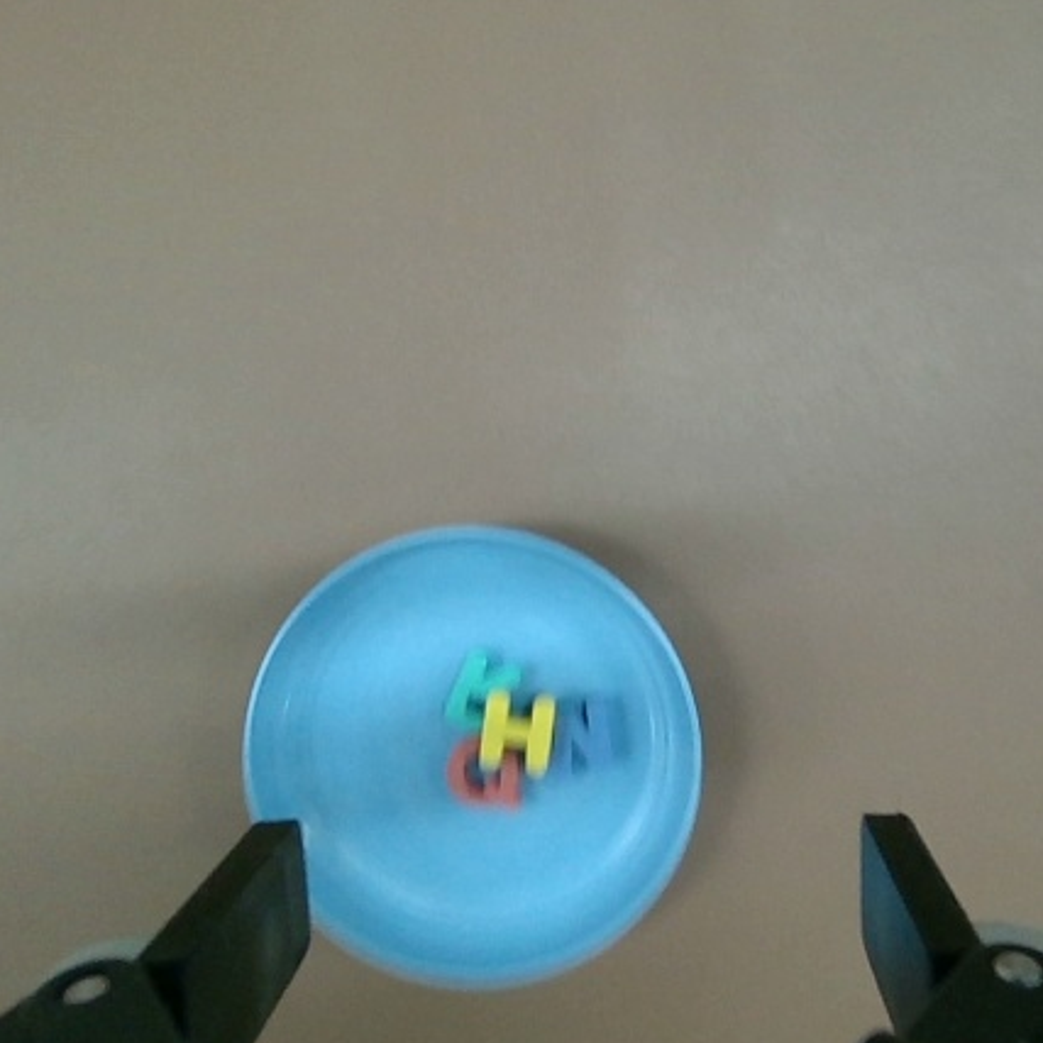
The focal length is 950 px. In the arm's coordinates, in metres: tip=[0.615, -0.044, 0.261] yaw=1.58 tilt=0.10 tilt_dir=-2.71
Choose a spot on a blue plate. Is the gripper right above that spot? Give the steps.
Blue plate: at (450, 890)
Spot straight below the gripper: (640, 611)
Error right in the image: about -0.087 m
Error up in the image: about -0.129 m
Image right, in the arm's axes = (cos(yaw), sin(yaw)) = (cos(1.58), sin(1.58)) = (-0.009, 1.000)
Image up, in the arm's axes = (-sin(yaw), cos(yaw)) = (-1.000, -0.009)
Move = error right * image right + error up * image up = -0.087 * (-0.009, 1.000) + (-0.129) * (-1.000, -0.009) = (0.130, -0.086) m
Target = tip + move = (0.615, -0.044) + (0.130, -0.086) = (0.745, -0.130) m
Length of the move = sqrt(0.130^2 + (-0.086)^2) = 0.156 m
Lined up (within 0.02 m)? 0.156 >= 0.02, so no
